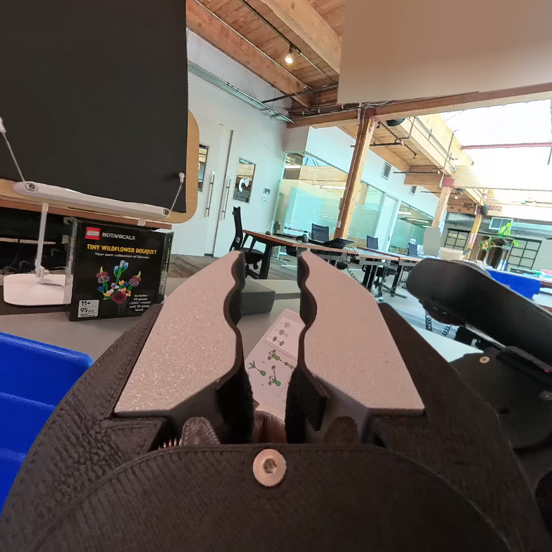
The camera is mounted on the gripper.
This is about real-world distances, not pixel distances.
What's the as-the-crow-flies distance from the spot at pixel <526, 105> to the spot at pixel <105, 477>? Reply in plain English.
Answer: 606.2 cm or so.
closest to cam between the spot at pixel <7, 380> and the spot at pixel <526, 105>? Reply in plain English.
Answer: Looks like the spot at pixel <7, 380>.
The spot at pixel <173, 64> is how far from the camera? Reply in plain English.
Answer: 53.8 cm or so.
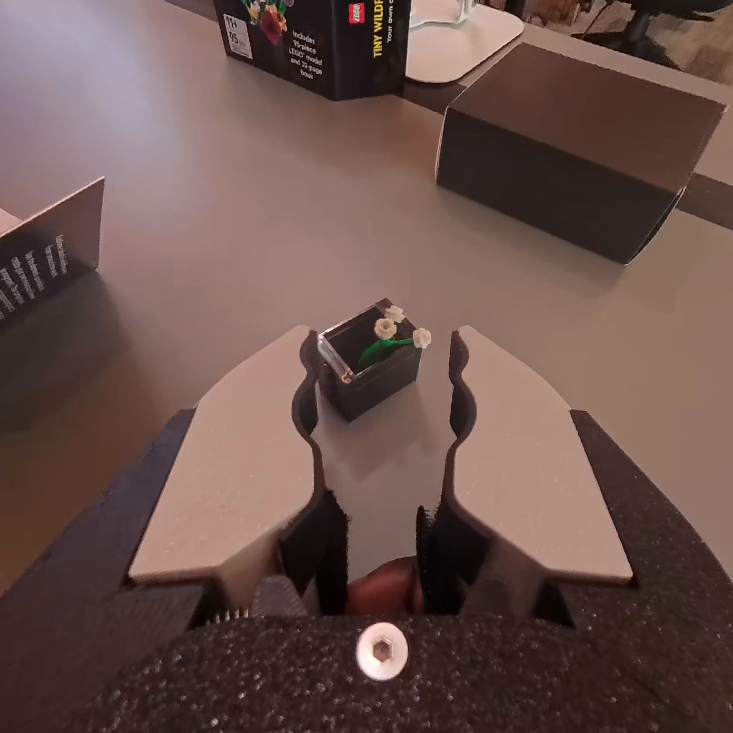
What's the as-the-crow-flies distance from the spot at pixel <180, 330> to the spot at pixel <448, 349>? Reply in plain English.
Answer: 12.3 cm or so.
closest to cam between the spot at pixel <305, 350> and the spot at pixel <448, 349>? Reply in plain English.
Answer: Looks like the spot at pixel <305, 350>.
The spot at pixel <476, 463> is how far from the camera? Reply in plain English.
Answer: 8.0 cm or so.
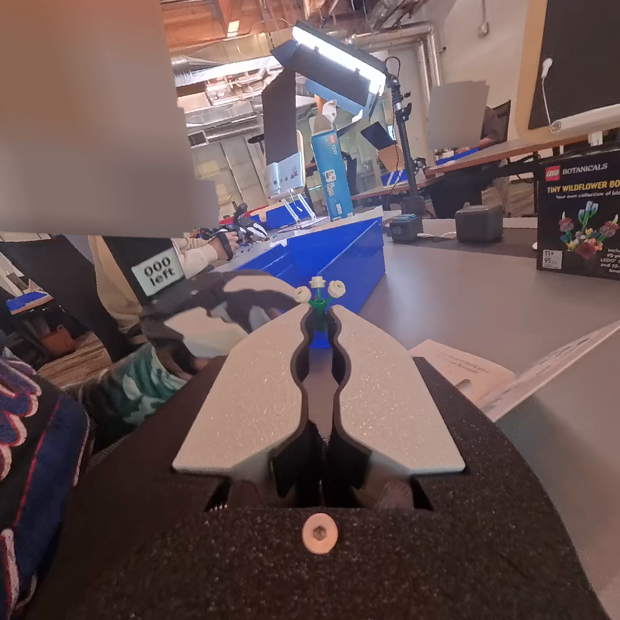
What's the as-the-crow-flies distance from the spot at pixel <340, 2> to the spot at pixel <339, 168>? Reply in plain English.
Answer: 554.2 cm or so.
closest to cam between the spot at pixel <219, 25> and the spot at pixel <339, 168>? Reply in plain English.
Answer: Looks like the spot at pixel <339, 168>.
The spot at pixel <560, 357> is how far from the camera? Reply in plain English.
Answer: 15.7 cm or so.
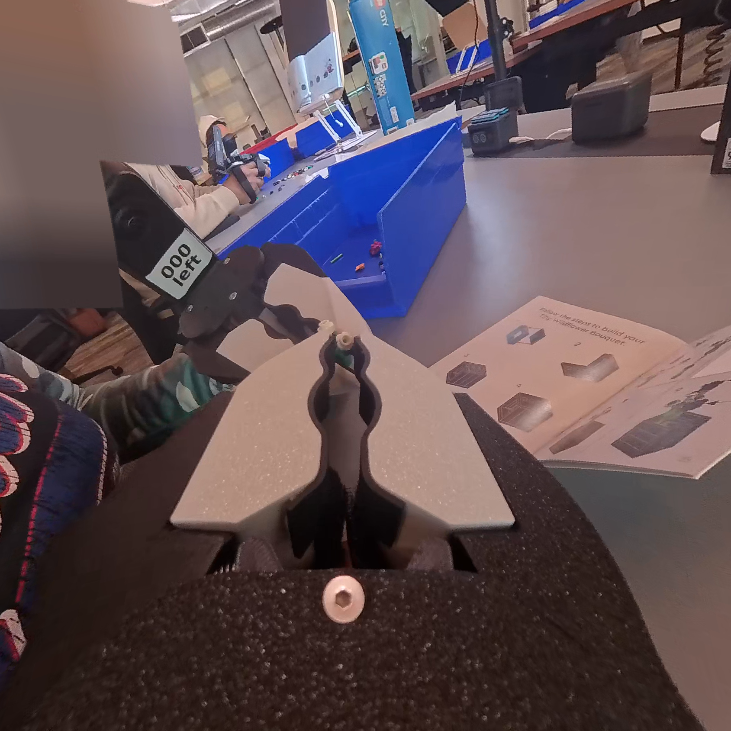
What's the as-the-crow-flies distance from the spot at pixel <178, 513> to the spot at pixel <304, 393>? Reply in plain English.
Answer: 4.1 cm or so.
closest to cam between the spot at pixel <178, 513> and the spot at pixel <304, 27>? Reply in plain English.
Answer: Looks like the spot at pixel <178, 513>.
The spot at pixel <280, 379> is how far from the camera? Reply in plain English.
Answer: 9.9 cm or so.
